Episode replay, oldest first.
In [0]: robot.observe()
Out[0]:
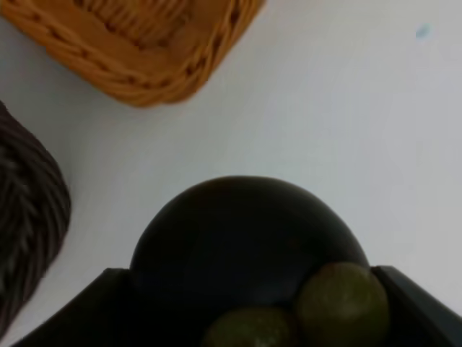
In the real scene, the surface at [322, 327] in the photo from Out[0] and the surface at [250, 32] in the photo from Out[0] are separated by 19 cm, point to point.
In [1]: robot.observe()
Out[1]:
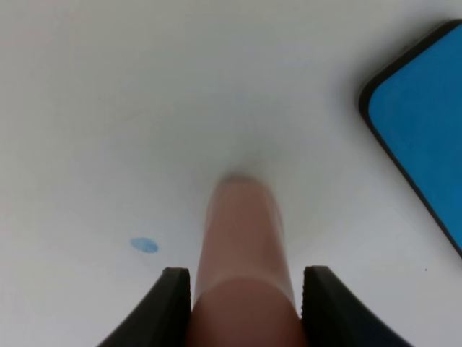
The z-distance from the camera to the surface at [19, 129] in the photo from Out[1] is 16 cm.
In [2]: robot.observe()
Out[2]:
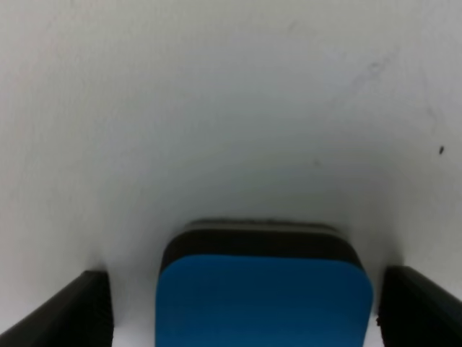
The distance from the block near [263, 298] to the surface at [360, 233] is 4 cm.
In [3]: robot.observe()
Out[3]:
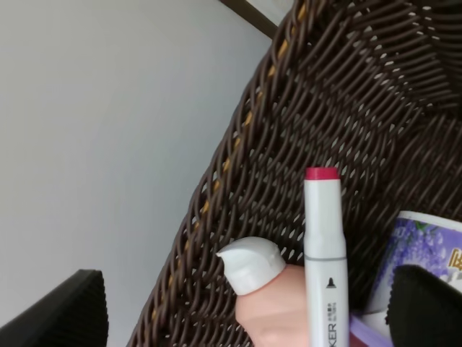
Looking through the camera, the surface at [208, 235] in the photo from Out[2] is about 11 cm away.
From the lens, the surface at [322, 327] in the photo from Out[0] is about 8 cm away.
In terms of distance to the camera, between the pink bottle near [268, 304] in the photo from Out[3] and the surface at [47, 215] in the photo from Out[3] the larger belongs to the surface at [47, 215] in the photo from Out[3].
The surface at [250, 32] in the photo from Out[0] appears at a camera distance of 24 cm.
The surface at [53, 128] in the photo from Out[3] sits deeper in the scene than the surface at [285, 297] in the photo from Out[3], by 5 cm.
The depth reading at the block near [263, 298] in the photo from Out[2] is 10 cm.
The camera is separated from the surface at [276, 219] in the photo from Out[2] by 12 cm.
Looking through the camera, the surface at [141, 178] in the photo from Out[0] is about 24 cm away.
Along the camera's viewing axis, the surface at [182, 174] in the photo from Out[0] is 24 cm out.
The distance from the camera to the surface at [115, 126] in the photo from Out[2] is 11 cm.
